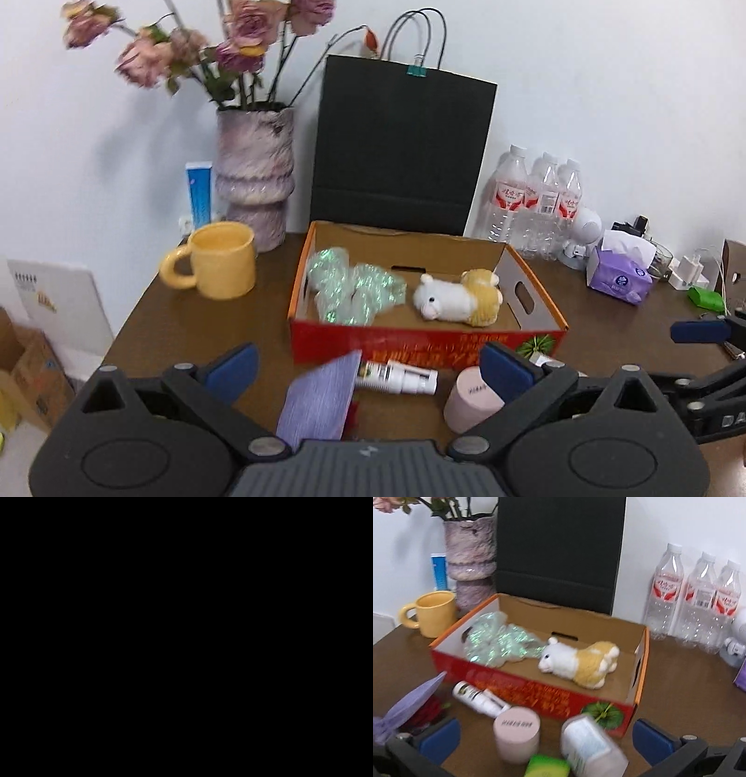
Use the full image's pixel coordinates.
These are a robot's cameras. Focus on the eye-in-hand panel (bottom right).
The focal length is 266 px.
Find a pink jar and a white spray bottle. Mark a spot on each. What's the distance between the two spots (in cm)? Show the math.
Pink jar: pixel (516, 734), depth ~ 30.5 cm
White spray bottle: pixel (480, 698), depth ~ 38.3 cm
Gap across the image ~ 7.0 cm
Depth gap = 38.3 - 30.5 = 7.8 cm
Distance = sqrt(gap across the image**2 + depth gap**2) = sqrt(7.0**2 + 7.8**2) = 10.5 cm
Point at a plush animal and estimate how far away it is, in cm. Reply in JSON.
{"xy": [578, 662], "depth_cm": 42.5}
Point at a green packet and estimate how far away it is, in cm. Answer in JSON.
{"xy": [544, 775], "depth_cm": 29.2}
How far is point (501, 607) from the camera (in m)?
0.593
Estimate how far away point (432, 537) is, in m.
0.698
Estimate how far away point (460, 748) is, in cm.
33.8
